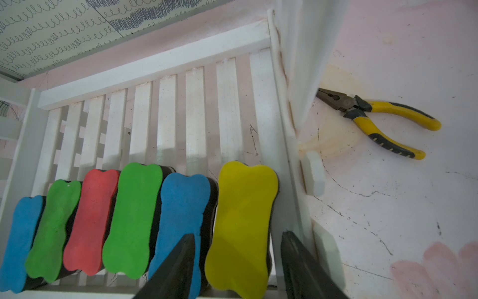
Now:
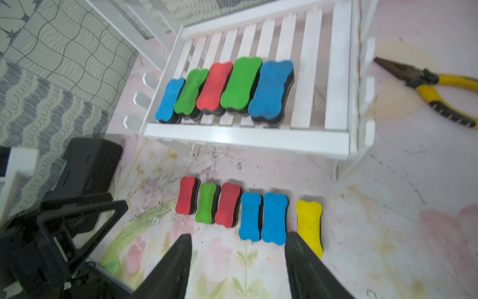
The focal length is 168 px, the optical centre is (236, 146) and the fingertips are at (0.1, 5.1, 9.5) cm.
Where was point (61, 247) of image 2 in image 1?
out of view
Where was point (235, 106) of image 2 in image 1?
[128, 271]
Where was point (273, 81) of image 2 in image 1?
[184, 216]
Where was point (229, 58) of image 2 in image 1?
[119, 143]
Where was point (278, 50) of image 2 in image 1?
[187, 128]
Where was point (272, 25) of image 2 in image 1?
[173, 85]
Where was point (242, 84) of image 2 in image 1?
[136, 223]
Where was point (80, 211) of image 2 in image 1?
out of view
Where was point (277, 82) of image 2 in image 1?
[189, 219]
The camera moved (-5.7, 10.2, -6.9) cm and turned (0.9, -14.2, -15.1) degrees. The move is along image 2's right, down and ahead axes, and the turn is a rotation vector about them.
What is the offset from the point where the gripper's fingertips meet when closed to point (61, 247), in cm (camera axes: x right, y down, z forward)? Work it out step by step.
Match in image 1: out of view, so can't triangulate
Depth ≈ 17.2 cm
Right of the camera ≈ -18.1 cm
Down from the camera ≈ 9.7 cm
Offset = (right, down, depth) − fingertips = (-18.1, 9.7, 17.2) − (0.1, 5.1, 9.5) = (-18.2, 4.6, 7.7) cm
Would the fingertips close on that exact spot? no
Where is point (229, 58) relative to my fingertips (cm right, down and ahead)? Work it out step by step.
Match in image 1: (119, 143)
Lens distortion: small, but non-square pixels can throw off triangulation
Depth ≈ 25.7 cm
Right of the camera ≈ -1.0 cm
Down from the camera ≈ -12.5 cm
Offset = (right, down, depth) − fingertips = (-1.0, -12.5, 25.7) − (0.1, 5.1, 9.5) = (-1.1, -17.6, 16.2) cm
Would the fingertips close on that exact spot? no
